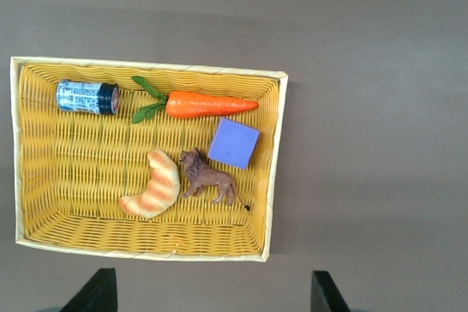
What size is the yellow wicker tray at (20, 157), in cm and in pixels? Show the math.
Real size ≈ 38.4 cm
Opposite edges: (14, 153), (275, 168)
Size in the image = sqrt((275 - 14)^2 + (168 - 153)^2) = 261 px
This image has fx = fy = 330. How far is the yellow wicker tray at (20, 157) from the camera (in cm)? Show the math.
Depth = focal length * real size / size in the image = 330 * 38.4 / 261 = 48.6 cm
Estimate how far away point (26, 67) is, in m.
0.47
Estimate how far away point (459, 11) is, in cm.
54.1
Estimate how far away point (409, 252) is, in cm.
59.9
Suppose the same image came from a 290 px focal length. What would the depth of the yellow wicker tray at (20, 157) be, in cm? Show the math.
Depth = focal length * real size / size in the image = 290 * 38.4 / 261 = 42.7 cm
